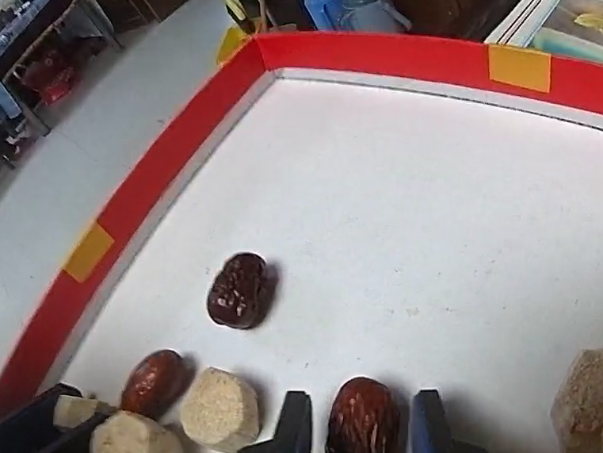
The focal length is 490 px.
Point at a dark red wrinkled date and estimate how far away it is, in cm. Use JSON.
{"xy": [242, 289], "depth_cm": 15.6}
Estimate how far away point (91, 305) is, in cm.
19.2
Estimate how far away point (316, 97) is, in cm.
21.8
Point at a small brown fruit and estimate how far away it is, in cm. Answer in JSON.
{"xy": [361, 447], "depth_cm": 11.8}
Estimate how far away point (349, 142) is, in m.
0.196
